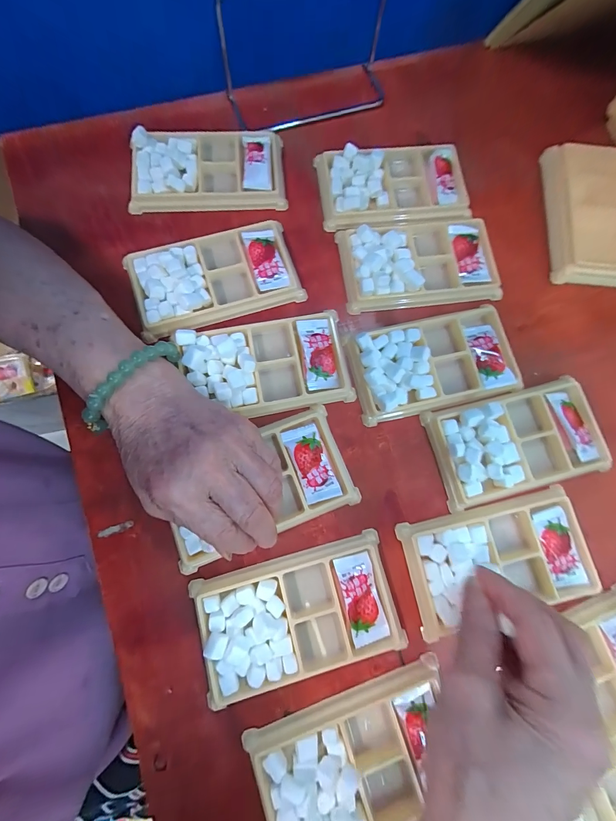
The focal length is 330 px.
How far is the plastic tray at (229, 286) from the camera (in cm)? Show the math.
Edges: (134, 299), (291, 258)
True size ≈ 13.5 cm
Apparent size = √((291 - 134)² + (299 - 258)²) = 162 px
Distance from the camera = focal length × true size / apparent size = 330 × 13.5 / 162 = 27.5 cm
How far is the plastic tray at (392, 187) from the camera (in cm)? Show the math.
Edges: (319, 190), (463, 174)
True size ≈ 13.2 cm
Apparent size = √((463 - 319)² + (190 - 174)²) = 145 px
Distance from the camera = focal length × true size / apparent size = 330 × 13.2 / 145 = 30.0 cm
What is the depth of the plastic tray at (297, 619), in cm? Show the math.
Edges: (202, 649), (391, 593)
True size ≈ 13.4 cm
Apparent size = √((391 - 202)² + (649 - 593)²) = 197 px
Distance from the camera = focal length × true size / apparent size = 330 × 13.4 / 197 = 22.4 cm
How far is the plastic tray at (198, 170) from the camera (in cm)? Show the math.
Edges: (131, 170), (283, 170)
True size ≈ 13.7 cm
Apparent size = 283 - 131 = 152 px
Distance from the camera = focal length × true size / apparent size = 330 × 13.7 / 152 = 29.7 cm
